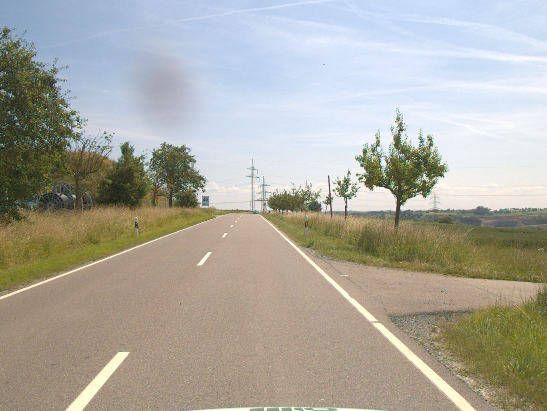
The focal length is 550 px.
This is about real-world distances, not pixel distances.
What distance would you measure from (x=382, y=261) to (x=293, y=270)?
3.99m

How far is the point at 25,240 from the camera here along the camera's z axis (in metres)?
16.2

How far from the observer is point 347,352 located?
5955mm

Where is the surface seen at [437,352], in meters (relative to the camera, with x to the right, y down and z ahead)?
(1.83, 1.57, 6.21)

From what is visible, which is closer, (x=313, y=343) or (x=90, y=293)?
(x=313, y=343)

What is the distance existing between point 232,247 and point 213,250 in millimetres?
1745

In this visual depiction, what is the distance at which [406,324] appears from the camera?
25.3 feet

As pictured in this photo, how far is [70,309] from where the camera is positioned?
27.0ft

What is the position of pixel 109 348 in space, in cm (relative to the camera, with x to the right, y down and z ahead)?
(-178, 148, 596)

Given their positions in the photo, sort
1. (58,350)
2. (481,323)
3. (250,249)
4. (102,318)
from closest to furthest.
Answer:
(58,350) < (481,323) < (102,318) < (250,249)

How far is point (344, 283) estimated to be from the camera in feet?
36.5

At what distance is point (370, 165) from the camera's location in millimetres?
21246

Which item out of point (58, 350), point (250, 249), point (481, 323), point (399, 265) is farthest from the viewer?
point (250, 249)

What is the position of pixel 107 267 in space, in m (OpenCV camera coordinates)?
(-4.30, 1.53, 14.22)

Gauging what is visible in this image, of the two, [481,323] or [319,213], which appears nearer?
[481,323]

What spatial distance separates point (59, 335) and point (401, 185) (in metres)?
16.0

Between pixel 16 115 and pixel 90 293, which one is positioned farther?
pixel 16 115

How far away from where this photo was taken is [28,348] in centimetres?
601

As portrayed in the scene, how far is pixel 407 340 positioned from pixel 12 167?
43.7 feet

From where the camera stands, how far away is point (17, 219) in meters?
17.8

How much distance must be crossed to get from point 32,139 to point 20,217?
2800 millimetres

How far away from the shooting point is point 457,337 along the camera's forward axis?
6693 millimetres

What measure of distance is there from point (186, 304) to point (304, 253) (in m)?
9.60
